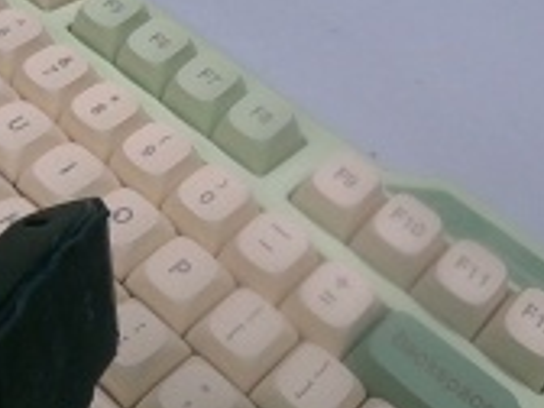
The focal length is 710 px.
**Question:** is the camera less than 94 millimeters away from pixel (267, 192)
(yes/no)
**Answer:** no

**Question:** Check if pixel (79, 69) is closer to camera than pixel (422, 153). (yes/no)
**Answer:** yes

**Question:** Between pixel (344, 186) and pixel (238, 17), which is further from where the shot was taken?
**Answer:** pixel (238, 17)

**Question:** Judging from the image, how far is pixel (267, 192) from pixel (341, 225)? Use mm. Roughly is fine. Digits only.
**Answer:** 21

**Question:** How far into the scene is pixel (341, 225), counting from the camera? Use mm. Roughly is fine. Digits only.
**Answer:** 170

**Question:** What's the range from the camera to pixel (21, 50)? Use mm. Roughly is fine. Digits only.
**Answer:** 190

